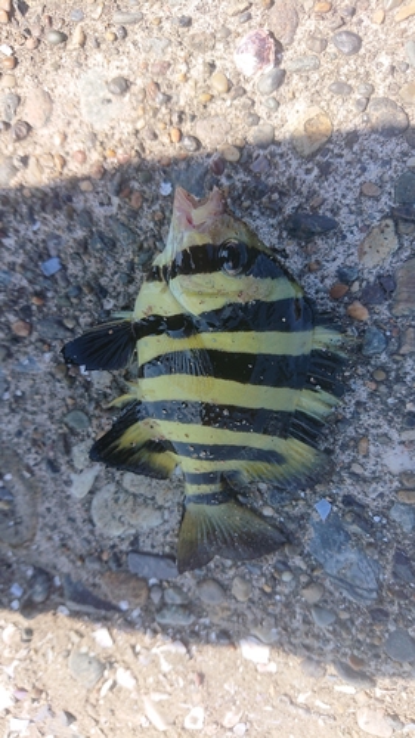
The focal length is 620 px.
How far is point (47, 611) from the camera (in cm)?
27.1
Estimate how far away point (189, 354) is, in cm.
20.8
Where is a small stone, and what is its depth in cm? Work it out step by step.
Pixel: (310, 132)
Opposite edges: (300, 155), (321, 109)
Size in the image = √((321 - 300)² + (155 - 109)²) = 51 px
Actual size ≈ 2.0 cm
Depth = focal length · actual size / size in the image = 620 · 2.0 / 51 = 24.3 cm
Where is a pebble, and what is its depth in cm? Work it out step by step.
Pixel: (121, 512)
Opposite edges: (92, 504), (161, 521)
Size in the image = √((161 - 92)² + (521 - 504)²) = 71 px
Actual size ≈ 3.1 cm
Depth = focal length · actual size / size in the image = 620 · 3.1 / 71 = 27.1 cm
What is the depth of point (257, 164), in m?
0.247
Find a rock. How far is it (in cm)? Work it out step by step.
Pixel: (344, 560)
Opposite edges: (315, 521), (374, 599)
Size in the image = √((374 - 315)² + (599 - 521)²) = 98 px
Actual size ≈ 4.1 cm
Depth = focal length · actual size / size in the image = 620 · 4.1 / 98 = 25.9 cm
